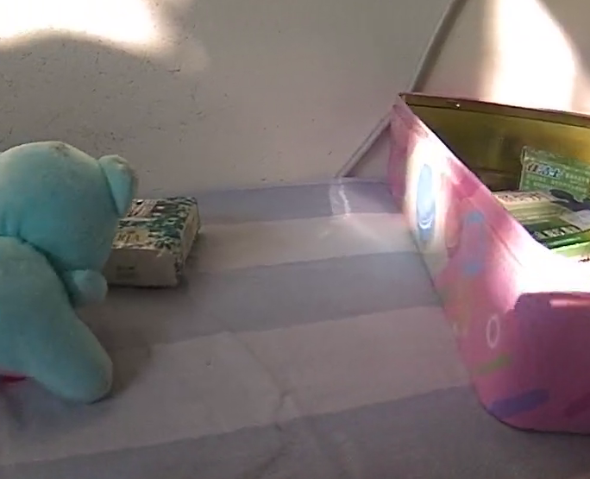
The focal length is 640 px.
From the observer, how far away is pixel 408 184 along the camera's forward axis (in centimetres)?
41.5

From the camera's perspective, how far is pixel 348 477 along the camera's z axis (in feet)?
0.674

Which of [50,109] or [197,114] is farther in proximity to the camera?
[197,114]

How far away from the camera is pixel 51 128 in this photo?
1.277 feet

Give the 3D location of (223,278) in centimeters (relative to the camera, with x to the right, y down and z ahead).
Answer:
(-3.6, 2.0, 32.4)

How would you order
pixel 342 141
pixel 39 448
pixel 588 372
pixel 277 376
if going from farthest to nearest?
pixel 342 141 > pixel 277 376 > pixel 588 372 > pixel 39 448

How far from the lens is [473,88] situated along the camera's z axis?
0.518 metres

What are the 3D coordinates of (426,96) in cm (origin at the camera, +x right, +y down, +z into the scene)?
(10.3, -11.0, 47.9)

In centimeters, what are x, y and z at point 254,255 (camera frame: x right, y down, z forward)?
(-2.2, 0.8, 35.3)

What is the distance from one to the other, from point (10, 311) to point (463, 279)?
192 mm

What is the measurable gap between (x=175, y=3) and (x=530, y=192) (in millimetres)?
255

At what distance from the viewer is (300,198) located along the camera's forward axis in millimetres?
442

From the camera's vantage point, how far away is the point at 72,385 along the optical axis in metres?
0.218

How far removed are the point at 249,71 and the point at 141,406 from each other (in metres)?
0.272

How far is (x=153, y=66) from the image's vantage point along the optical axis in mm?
403

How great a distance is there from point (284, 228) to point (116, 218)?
15.3cm

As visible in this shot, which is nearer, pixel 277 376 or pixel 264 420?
pixel 264 420

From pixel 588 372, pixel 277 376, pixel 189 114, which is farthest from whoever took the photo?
pixel 189 114

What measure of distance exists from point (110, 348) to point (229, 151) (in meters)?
0.223

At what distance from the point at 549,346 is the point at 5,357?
7.74 inches

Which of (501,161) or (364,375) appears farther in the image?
(501,161)

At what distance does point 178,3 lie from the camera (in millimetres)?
392

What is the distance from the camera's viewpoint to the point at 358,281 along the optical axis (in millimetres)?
334
